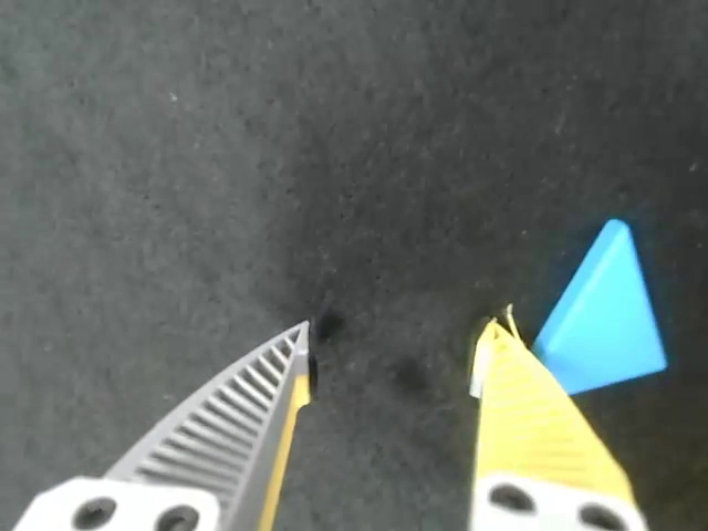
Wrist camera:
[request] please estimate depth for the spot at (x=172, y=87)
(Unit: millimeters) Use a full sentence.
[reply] The camera sees the spot at (x=172, y=87) at a depth of 111 mm.
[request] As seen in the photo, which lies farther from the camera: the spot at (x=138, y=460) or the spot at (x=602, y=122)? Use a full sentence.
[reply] When the spot at (x=138, y=460) and the spot at (x=602, y=122) are compared by camera distance, the farther is the spot at (x=602, y=122).
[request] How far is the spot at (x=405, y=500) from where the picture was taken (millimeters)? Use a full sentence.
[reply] From the lens, the spot at (x=405, y=500) is about 138 mm away.
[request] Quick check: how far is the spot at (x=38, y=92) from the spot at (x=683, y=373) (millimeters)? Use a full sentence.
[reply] Measured in 3D, the distance from the spot at (x=38, y=92) to the spot at (x=683, y=373) is 162 mm.
